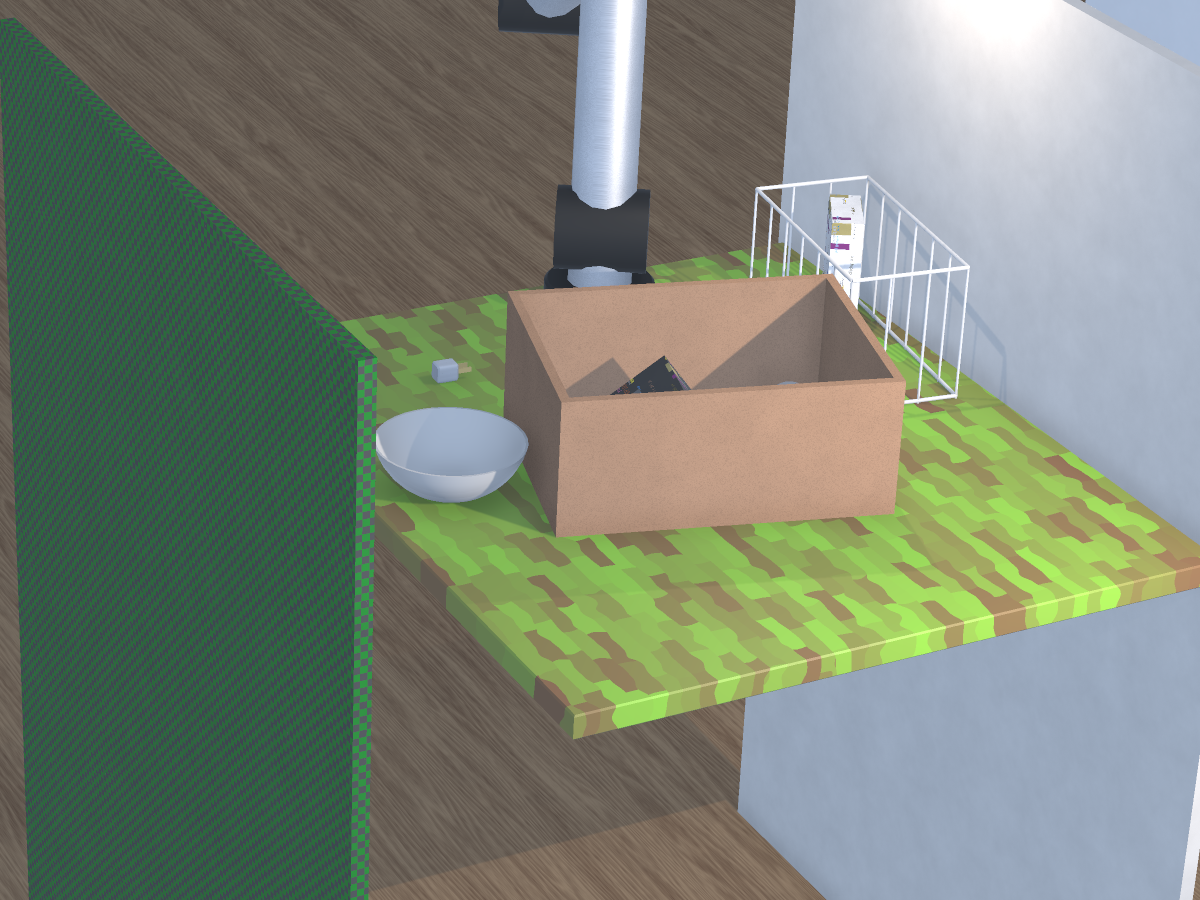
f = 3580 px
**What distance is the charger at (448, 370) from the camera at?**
Approximately 4.38 m.

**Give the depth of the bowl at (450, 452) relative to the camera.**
Roughly 4.19 m.

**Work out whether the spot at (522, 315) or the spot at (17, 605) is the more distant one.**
The farther one is the spot at (17, 605).

